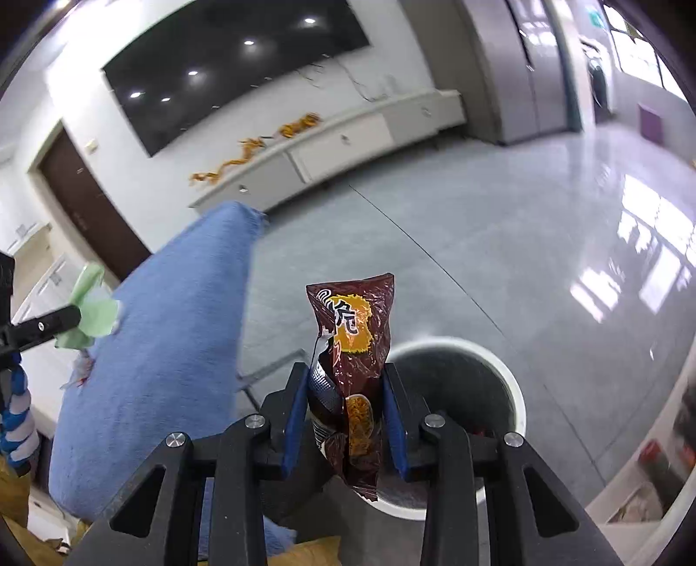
farther object (the spot at pixel (118,278) | the spot at pixel (428,287)) = the spot at pixel (118,278)
the spot at pixel (324,143)/the spot at pixel (278,219) farther from lens = the spot at pixel (278,219)
measured depth of the blue cushion at (165,348) = 24.0 cm
pixel of the brown snack wrapper = (355,348)
